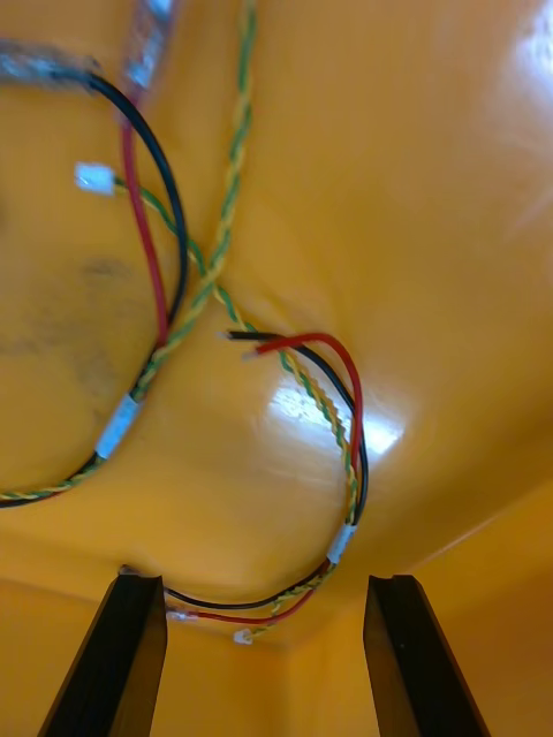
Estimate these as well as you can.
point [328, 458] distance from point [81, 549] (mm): 99
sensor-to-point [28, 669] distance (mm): 168
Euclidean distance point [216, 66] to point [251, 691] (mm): 233
